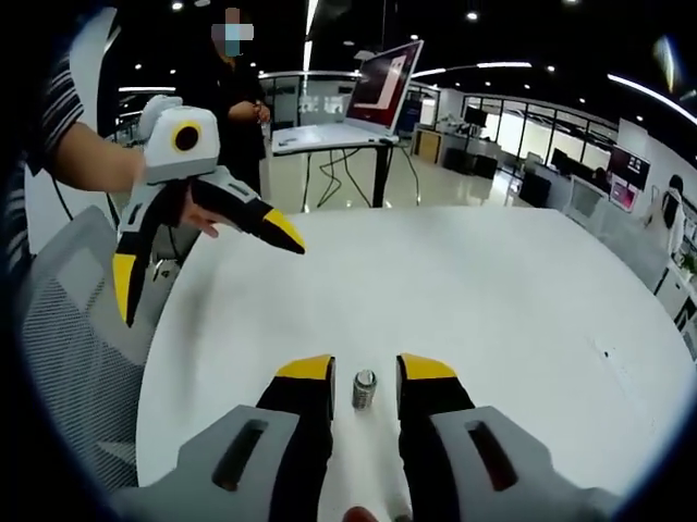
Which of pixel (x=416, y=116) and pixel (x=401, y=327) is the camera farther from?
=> pixel (x=416, y=116)
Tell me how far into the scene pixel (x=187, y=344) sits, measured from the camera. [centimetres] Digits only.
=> 19.0
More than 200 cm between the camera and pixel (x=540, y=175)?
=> yes
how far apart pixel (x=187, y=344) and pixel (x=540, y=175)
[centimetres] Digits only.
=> 507.4
